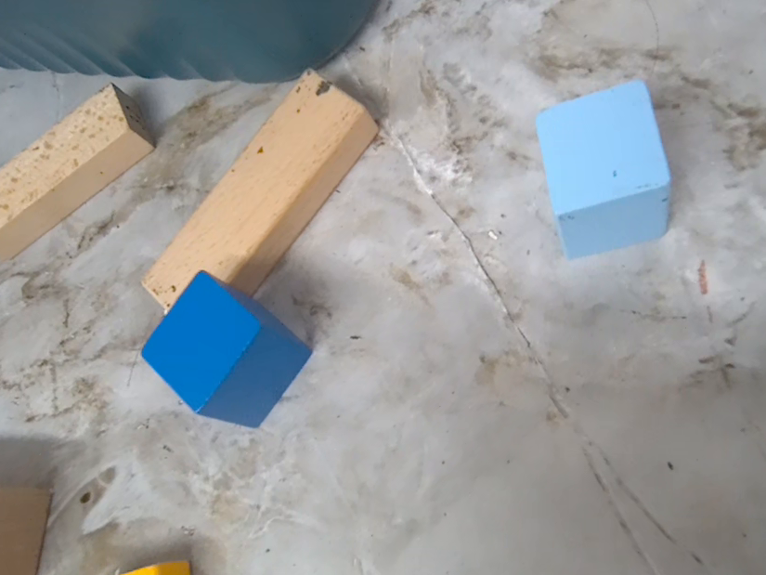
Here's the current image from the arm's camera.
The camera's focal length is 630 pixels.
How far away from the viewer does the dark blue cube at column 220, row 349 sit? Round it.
7 inches.

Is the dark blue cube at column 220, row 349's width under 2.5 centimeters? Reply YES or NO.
NO.

